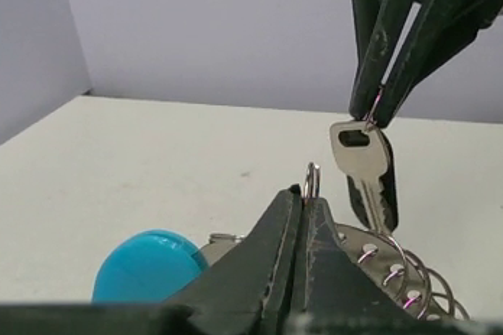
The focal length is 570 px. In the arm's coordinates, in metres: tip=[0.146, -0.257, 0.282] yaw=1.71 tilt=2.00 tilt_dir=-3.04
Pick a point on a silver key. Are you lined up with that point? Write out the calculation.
Silver key: pixel (359, 143)
Going straight down, the gripper lands: below the picture
Gap right in the picture ≈ 0.017 m
Gap up in the picture ≈ 0.048 m
Picture right, in the arm's axes = (cos(yaw), sin(yaw)) = (cos(1.71), sin(1.71)) = (-0.139, 0.990)
Picture up, in the arm's axes = (-sin(yaw), cos(yaw)) = (-0.990, -0.139)
Move = gap right · picture right + gap up · picture up = 0.017 · (-0.139, 0.990) + 0.048 · (-0.990, -0.139) = (-0.050, 0.010) m
Target = tip + move = (0.146, -0.257) + (-0.050, 0.010) = (0.096, -0.247) m
Distance to move = √((-0.050)² + 0.010²) = 0.051 m
Lined up (within 0.02 m)? 0.051 ≥ 0.02, so no
